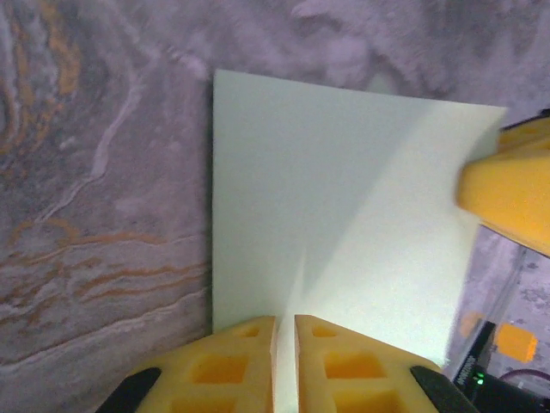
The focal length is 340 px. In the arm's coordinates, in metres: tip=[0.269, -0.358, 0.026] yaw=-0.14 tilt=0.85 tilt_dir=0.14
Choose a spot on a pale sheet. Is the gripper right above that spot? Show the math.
Pale sheet: pixel (344, 189)
Going straight down, the gripper lands at: (258, 319)
Offset right in the image ≈ 0.026 m
Offset up in the image ≈ 0.037 m
Image right, in the arm's axes = (cos(yaw), sin(yaw)) = (cos(-0.14), sin(-0.14)) = (0.990, -0.140)
Image up, in the arm's axes = (-sin(yaw), cos(yaw)) = (0.140, 0.990)
Move = offset right × image right + offset up × image up = 0.026 × (0.990, -0.140) + 0.037 × (0.140, 0.990) = (0.031, 0.033) m
New position = tip + move = (0.269, -0.358) + (0.031, 0.033) = (0.300, -0.325) m
Length of the move = √(0.031² + 0.033²) = 0.045 m
Lined up (within 0.02 m)? 0.045 ≥ 0.02, so no
